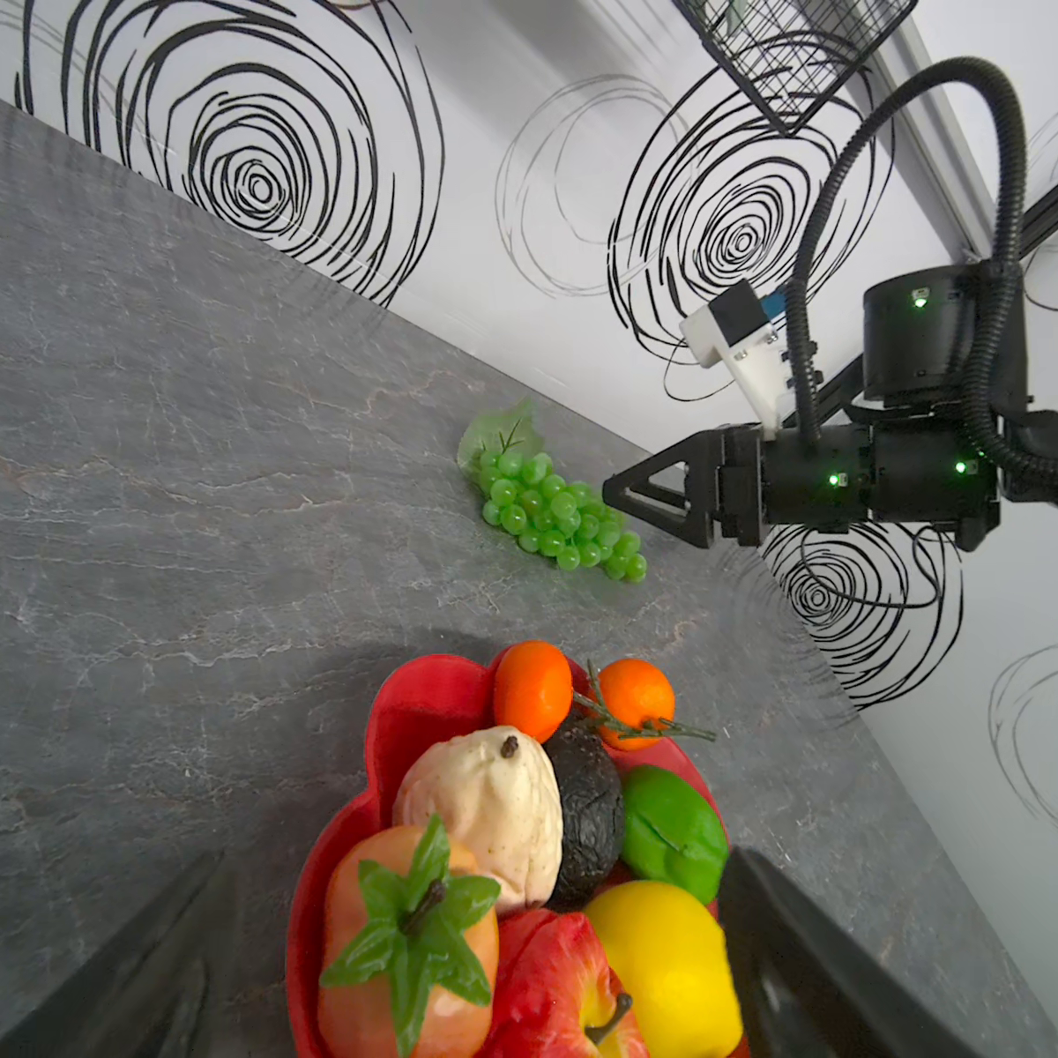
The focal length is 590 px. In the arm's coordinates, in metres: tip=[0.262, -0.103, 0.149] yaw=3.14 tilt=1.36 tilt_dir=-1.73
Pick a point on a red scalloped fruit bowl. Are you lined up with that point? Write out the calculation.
Red scalloped fruit bowl: pixel (412, 704)
Going straight down, the gripper lands at: (178, 1053)
Error right in the picture ≈ 0.044 m
Error up in the picture ≈ 0.104 m
Picture right, in the arm's axes = (cos(yaw), sin(yaw)) = (cos(3.14), sin(3.14)) = (-1.000, 0.002)
Picture up, in the arm's axes = (-sin(yaw), cos(yaw)) = (-0.002, -1.000)
Move = error right * picture right + error up * picture up = 0.044 * (-1.000, 0.002) + 0.104 * (-0.002, -1.000) = (-0.044, -0.104) m
Target = tip + move = (0.262, -0.103) + (-0.044, -0.104) = (0.218, -0.207) m
Distance to move = sqrt((-0.044)^2 + (-0.104)^2) = 0.113 m
Lined up (within 0.02 m)? 0.113 >= 0.02, so no
